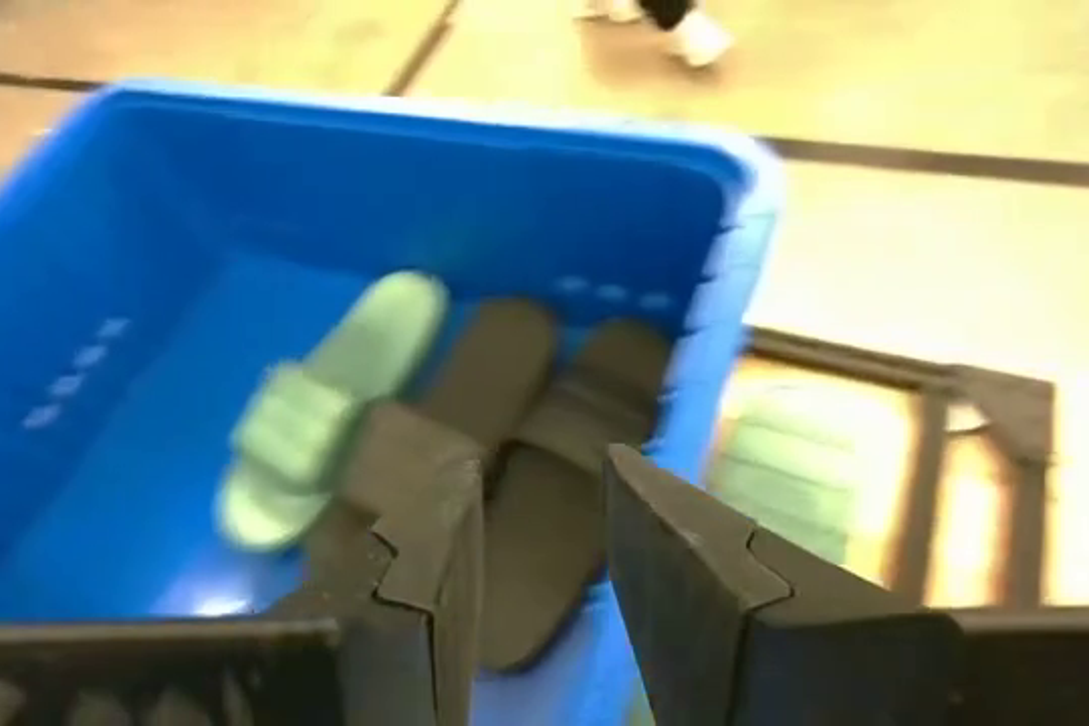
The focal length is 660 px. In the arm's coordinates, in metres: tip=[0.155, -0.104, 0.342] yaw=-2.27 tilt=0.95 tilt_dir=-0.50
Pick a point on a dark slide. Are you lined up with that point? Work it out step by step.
Dark slide: pixel (597, 406)
Going straight down, the gripper lands at: (667, 691)
Gap right in the image: about -0.022 m
Gap up in the image: about 0.167 m
Image right, in the arm's axes = (cos(yaw), sin(yaw)) = (cos(-2.27), sin(-2.27)) = (-0.644, -0.765)
Image up, in the arm's axes = (-sin(yaw), cos(yaw)) = (0.765, -0.644)
Move = gap right * image right + gap up * image up = -0.022 * (-0.644, -0.765) + 0.167 * (0.765, -0.644) = (0.142, -0.091) m
New position = tip + move = (0.155, -0.104) + (0.142, -0.091) = (0.297, -0.195) m
Distance to move = sqrt(0.142^2 + (-0.091)^2) = 0.169 m
Lined up (within 0.02 m)? 0.169 >= 0.02, so no
